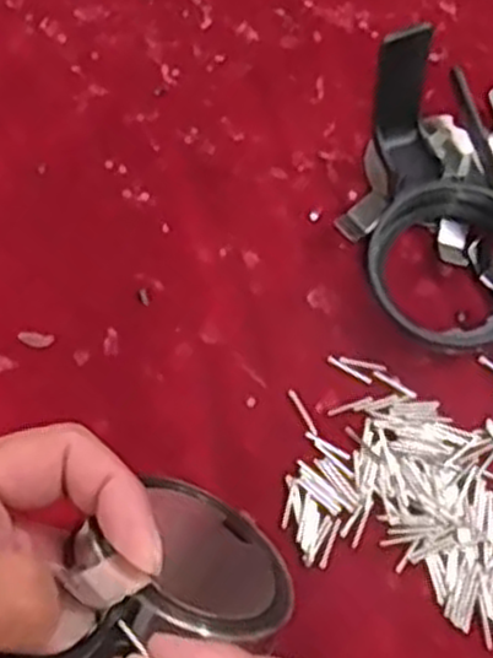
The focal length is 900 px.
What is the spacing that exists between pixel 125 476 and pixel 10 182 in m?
0.173

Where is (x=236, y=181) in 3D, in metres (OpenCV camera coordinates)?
(-0.005, -0.068, 0.410)

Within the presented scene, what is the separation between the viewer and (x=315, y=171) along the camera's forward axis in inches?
16.48

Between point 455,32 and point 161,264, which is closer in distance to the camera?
point 161,264

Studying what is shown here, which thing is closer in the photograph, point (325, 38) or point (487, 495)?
point (487, 495)

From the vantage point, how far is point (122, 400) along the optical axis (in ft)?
1.199

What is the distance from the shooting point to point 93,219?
0.388 metres

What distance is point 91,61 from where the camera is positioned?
0.420 meters

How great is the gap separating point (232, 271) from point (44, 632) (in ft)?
0.641

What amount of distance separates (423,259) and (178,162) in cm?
11.9

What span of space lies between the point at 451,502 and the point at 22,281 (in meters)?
0.196

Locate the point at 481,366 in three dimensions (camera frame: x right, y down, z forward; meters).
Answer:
(0.099, 0.015, 0.395)

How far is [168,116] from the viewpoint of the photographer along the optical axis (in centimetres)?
41.7

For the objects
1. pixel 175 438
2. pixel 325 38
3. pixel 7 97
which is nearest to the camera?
pixel 175 438

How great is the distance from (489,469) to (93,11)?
0.918ft

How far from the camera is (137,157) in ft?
1.332

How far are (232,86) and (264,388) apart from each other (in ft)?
0.498

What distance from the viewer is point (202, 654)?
23.9 centimetres

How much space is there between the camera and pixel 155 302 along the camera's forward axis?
0.380 metres

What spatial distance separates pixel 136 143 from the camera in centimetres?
40.8

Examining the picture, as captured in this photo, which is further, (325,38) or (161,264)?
(325,38)

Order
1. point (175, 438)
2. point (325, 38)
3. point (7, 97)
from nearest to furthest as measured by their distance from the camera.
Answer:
point (175, 438) < point (7, 97) < point (325, 38)

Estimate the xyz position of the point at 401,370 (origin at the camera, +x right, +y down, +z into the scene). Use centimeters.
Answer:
(6.5, 1.7, 39.1)
